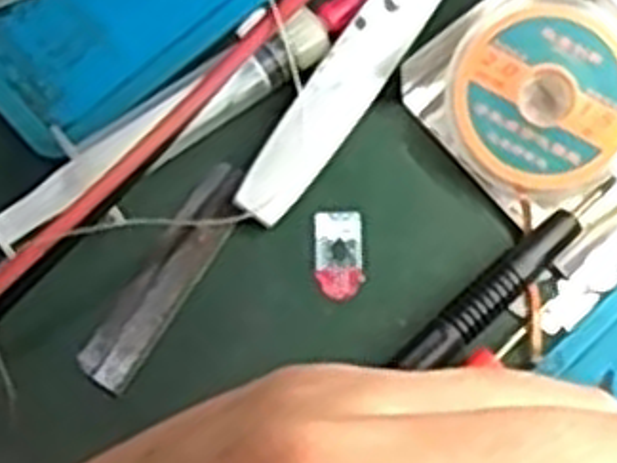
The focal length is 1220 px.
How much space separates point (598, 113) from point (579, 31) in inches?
0.75

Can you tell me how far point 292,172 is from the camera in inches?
10.99

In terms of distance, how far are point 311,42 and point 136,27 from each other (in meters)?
0.043

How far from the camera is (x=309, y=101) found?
28.0 cm

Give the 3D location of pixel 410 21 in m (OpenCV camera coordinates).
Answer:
(0.024, -0.049, 0.286)

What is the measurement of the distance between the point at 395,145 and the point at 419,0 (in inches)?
1.37

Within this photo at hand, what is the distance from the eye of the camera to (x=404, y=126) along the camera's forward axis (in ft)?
0.940

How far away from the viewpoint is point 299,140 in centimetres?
27.9

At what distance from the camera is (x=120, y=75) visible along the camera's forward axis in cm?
29.0

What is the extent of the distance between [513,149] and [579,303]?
0.126ft

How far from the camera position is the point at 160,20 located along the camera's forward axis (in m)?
0.292

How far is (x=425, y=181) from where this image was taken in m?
0.284

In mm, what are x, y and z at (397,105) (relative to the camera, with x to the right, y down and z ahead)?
(21, -30, 287)

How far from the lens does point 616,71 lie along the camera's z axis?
27.4 cm

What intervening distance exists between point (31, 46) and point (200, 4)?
0.041 meters

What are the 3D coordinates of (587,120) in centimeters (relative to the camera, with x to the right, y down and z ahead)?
(6.3, -2.5, 27.3)

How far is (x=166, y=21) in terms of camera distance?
0.957 feet
